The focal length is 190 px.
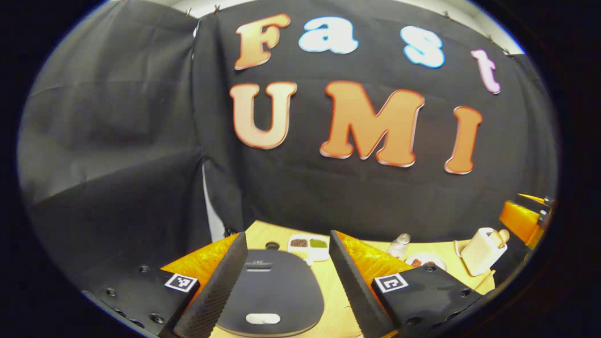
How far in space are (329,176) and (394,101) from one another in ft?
1.356

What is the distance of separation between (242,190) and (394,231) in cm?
78.8

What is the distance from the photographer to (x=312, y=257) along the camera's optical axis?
57.5cm

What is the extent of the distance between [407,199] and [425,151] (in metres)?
0.224

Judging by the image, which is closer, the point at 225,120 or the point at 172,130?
the point at 172,130

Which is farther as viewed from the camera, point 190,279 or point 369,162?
point 369,162

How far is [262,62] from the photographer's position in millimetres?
662

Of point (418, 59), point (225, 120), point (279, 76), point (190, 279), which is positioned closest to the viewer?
point (190, 279)

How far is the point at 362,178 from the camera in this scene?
675 millimetres

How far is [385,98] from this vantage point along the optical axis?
21.78 inches

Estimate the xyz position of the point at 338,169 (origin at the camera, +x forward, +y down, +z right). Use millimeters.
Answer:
(701, 5, 149)

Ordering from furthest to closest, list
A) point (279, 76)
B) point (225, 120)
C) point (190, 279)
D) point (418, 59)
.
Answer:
point (225, 120) → point (279, 76) → point (418, 59) → point (190, 279)

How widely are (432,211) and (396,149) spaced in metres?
0.346

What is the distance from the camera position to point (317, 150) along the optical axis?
706mm

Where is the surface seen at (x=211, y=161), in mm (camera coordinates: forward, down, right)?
(955, -42, -508)

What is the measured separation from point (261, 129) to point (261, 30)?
57.6cm

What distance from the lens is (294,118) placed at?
2.286ft

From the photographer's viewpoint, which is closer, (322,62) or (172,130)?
(322,62)

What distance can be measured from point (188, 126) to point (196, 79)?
1.029 feet

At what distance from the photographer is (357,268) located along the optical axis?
94 millimetres

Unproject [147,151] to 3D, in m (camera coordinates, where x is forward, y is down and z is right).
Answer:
(0.559, -0.072, -0.640)

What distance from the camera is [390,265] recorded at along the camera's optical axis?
0.090 m

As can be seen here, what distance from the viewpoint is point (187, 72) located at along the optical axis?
727mm
